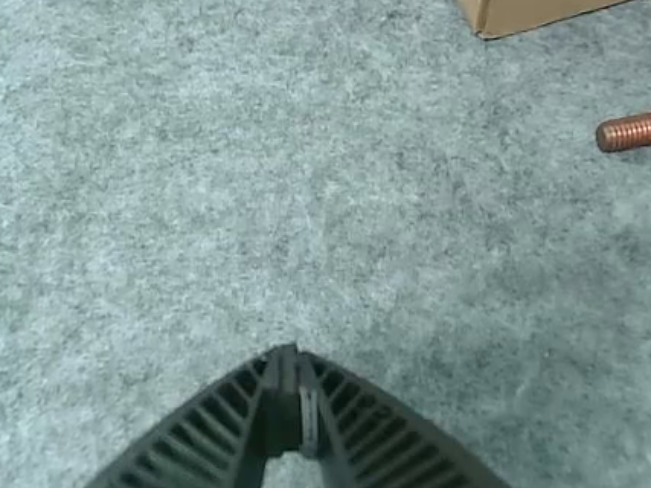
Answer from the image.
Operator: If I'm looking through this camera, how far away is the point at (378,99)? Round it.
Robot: Looks like 22 centimetres.
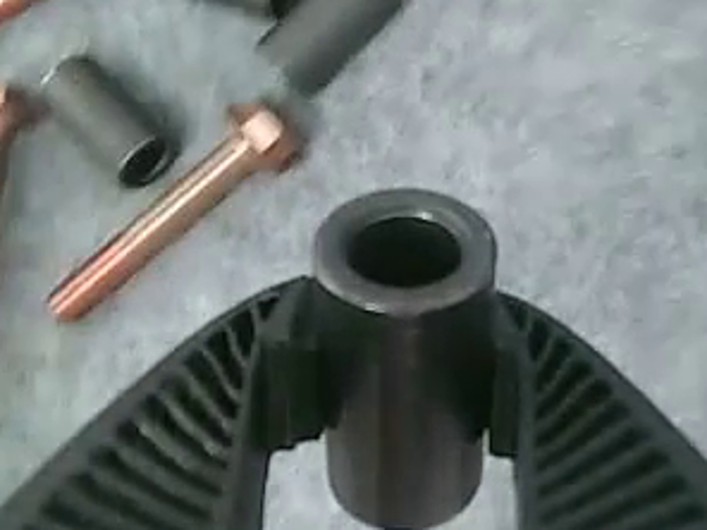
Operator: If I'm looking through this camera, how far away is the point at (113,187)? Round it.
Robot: Looks like 28 centimetres.
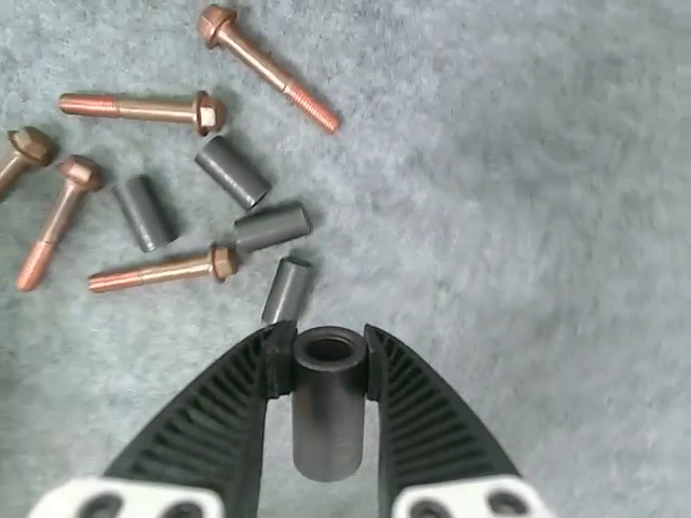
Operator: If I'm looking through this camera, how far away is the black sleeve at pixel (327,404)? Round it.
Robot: Looks like 12 centimetres.
